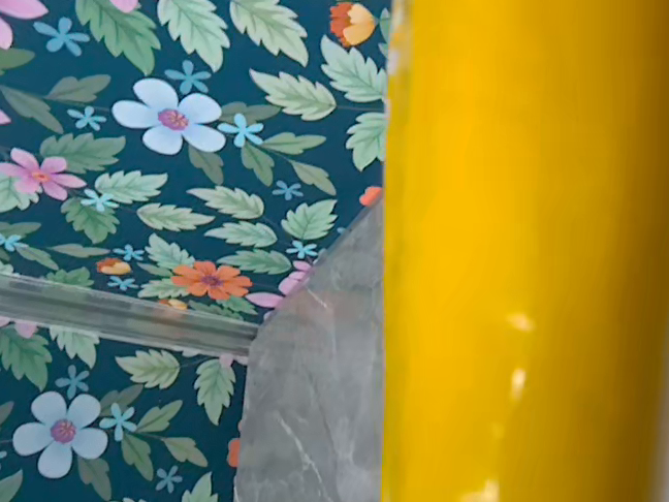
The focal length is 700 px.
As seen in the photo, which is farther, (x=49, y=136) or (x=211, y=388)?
(x=211, y=388)

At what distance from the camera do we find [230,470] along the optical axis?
92.1 centimetres

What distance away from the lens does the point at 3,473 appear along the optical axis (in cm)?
83.3

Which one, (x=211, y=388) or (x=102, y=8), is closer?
(x=102, y=8)

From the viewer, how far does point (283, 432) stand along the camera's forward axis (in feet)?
2.373

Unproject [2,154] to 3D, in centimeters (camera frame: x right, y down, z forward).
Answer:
(-28.0, -8.2, 68.9)

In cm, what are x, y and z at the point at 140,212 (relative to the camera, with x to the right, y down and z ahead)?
(-18.3, -3.8, 75.7)

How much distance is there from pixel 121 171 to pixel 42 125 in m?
0.076

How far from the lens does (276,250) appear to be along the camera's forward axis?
2.620 feet

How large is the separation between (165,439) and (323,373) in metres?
0.328

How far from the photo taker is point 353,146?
0.640 m

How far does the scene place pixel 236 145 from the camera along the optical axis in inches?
25.76

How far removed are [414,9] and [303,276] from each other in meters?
0.756

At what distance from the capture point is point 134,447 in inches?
35.07

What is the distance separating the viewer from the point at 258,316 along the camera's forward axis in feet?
3.090

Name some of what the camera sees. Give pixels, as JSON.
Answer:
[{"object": "yellow pack", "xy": [544, 272]}]

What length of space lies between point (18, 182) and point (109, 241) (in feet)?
0.366
